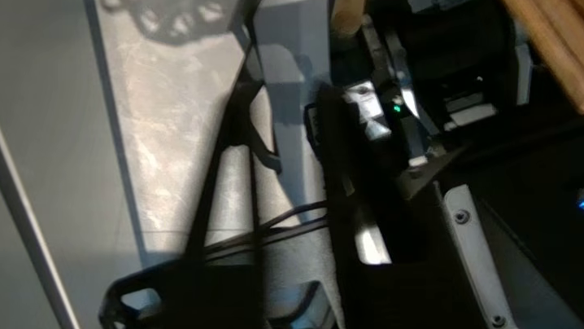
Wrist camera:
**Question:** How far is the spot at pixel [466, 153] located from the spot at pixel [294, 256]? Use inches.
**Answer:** 6.1 inches

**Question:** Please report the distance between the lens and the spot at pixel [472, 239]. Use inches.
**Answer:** 15.4 inches

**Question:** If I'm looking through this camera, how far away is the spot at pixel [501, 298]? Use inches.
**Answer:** 15.7 inches

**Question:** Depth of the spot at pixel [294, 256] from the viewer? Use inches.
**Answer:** 17.1 inches

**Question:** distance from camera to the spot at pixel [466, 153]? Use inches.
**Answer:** 15.7 inches

